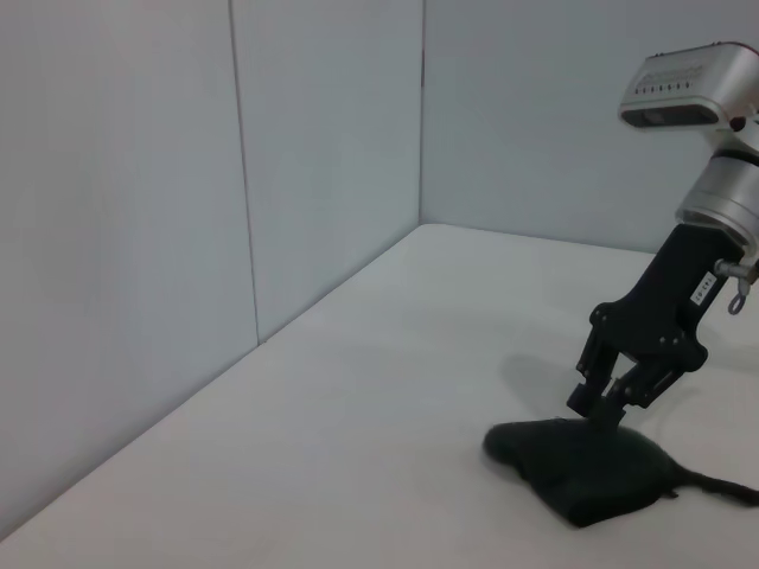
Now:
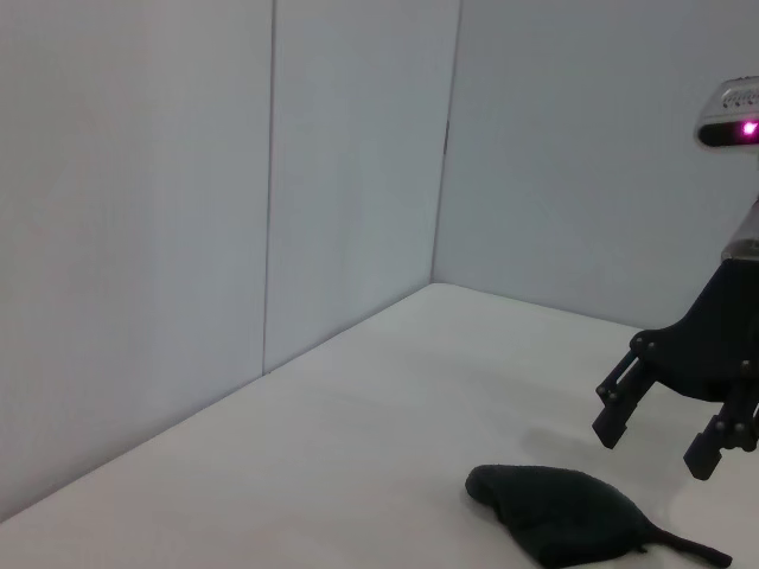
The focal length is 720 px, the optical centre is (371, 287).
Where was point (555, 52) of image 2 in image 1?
out of view
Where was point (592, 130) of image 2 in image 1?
[577, 47]
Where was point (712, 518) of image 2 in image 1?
[738, 451]
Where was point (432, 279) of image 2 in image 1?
[421, 218]
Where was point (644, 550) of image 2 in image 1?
[675, 495]
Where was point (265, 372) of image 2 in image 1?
[260, 342]
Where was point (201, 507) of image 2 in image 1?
[211, 500]
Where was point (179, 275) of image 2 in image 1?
[157, 255]
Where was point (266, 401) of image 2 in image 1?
[265, 373]
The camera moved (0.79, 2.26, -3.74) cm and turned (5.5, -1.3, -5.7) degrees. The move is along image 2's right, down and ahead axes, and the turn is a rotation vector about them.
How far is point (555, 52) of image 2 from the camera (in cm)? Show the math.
In image 1: out of view, so can't triangulate
Estimated depth ≈ 86.1 cm
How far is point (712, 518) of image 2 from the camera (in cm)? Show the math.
In image 1: (738, 451)
Lens distortion: small
Corrected for the turn = (738, 451) rotated by (-5.5, 1.3, 5.7) degrees = (748, 566)
Disparity in y = 566 - 518 = 48 px
Pixels from centre = 566 - 287 = 279 px
Depth = (focal length × move down - pixels from centre × move ahead) / disparity = (720 × 2.26 - 279 × (-3.74)) / 48 = (1627.2 - (-1043.46)) / 48 = 2670.66 / 48 = 55.6 cm
